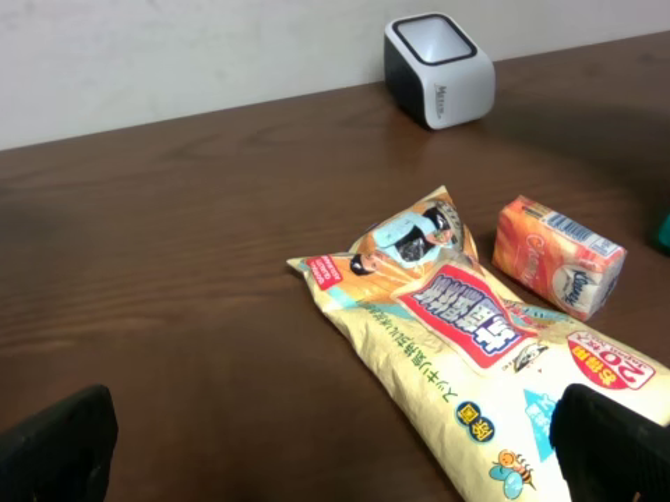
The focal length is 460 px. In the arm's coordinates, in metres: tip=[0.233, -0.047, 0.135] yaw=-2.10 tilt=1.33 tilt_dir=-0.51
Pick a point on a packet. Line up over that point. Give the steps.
Packet: pixel (564, 260)
Spot straight below the gripper: below the image
Gap right in the image ≈ 0.136 m
Gap up in the image ≈ 0.152 m
Image right, in the arm's axes = (cos(yaw), sin(yaw)) = (cos(-2.10), sin(-2.10)) = (-0.505, -0.863)
Image up, in the arm's axes = (-sin(yaw), cos(yaw)) = (0.863, -0.505)
Move = gap right · image right + gap up · image up = 0.136 · (-0.505, -0.863) + 0.152 · (0.863, -0.505) = (0.062, -0.194) m
Goal = tip + move = (0.233, -0.047) + (0.062, -0.194) = (0.295, -0.241) m
Distance to move = √(0.062² + (-0.194)²) = 0.204 m
Lined up to begin with (within 0.02 m)? 0.204 ≥ 0.02, so no
